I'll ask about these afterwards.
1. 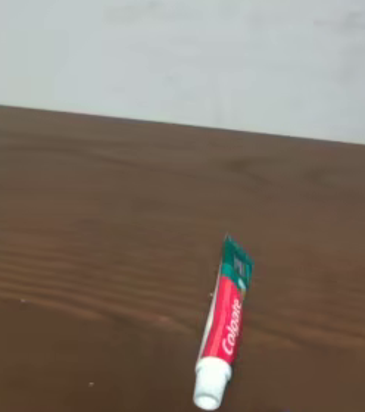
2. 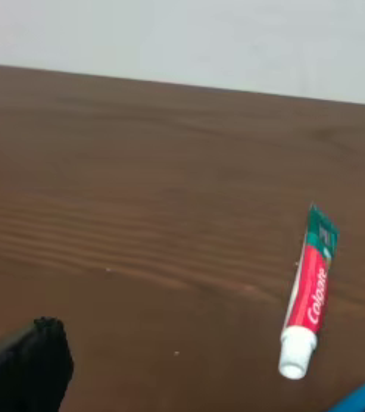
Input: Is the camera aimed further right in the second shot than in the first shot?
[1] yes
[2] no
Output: 2
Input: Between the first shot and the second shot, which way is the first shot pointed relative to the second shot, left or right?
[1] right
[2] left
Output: 1
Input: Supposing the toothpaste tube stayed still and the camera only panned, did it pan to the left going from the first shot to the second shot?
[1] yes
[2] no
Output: 1
